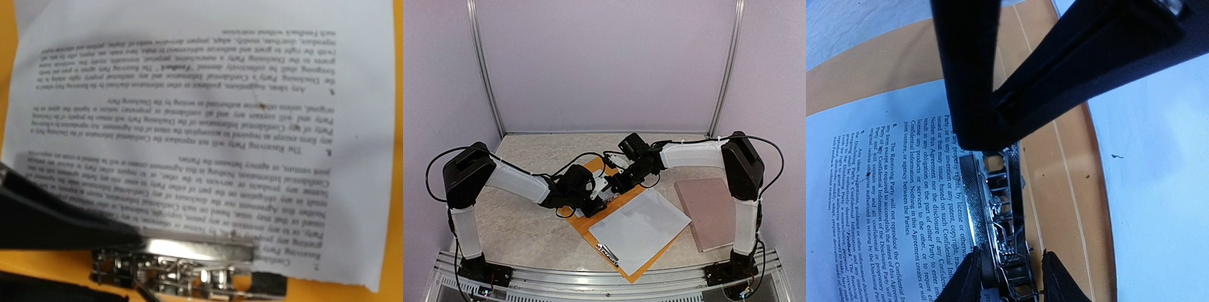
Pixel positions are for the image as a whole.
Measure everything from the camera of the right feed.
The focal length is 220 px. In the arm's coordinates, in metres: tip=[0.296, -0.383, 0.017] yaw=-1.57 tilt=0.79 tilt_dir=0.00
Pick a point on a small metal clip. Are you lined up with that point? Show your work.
Small metal clip: at (1001, 220)
Spot straight below the gripper: (1010, 260)
Offset right in the picture ≈ -0.004 m
Offset up in the picture ≈ 0.020 m
Picture right, in the arm's axes = (cos(yaw), sin(yaw)) = (cos(-1.57), sin(-1.57)) = (0.001, -1.000)
Picture up, in the arm's axes = (-sin(yaw), cos(yaw)) = (1.000, 0.001)
Move = offset right × picture right + offset up × picture up = -0.004 × (0.001, -1.000) + 0.020 × (1.000, 0.001) = (0.020, 0.004) m
Goal = tip + move = (0.296, -0.383) + (0.020, 0.004) = (0.316, -0.379) m
Distance to move = √(0.020² + 0.004²) = 0.02040 m
Lined up (within 0.02 m)? 0.02040 ≥ 0.02, so no
